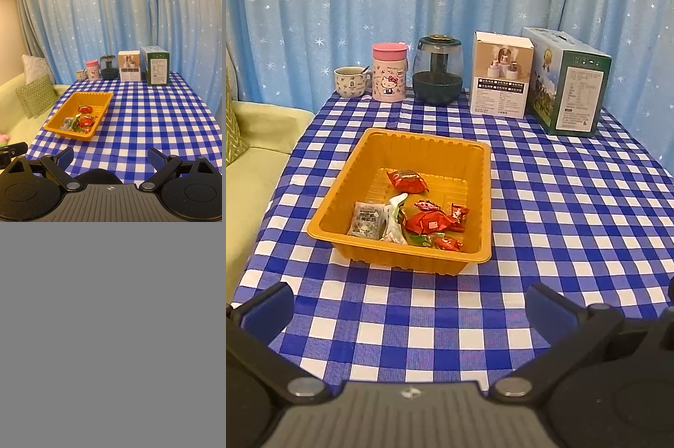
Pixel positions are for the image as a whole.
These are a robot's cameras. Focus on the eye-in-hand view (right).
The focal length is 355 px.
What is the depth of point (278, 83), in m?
1.338
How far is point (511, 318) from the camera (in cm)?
39.2
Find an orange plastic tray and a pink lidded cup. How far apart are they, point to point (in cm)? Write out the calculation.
Orange plastic tray: pixel (368, 146), depth ≈ 57.6 cm
Pink lidded cup: pixel (389, 73), depth ≈ 83.1 cm
Offset in the image plane ≈ 22.4 cm
Depth offset = 83.1 - 57.6 = 25.5 cm
Straight-line distance = sqrt(offset in the image plane^2 + depth offset^2) = sqrt(22.4^2 + 25.5^2) = 33.9 cm
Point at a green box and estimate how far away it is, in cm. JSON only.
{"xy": [569, 82], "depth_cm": 67.9}
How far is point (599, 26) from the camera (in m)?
0.813
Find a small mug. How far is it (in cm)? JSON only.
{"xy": [351, 82], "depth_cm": 85.1}
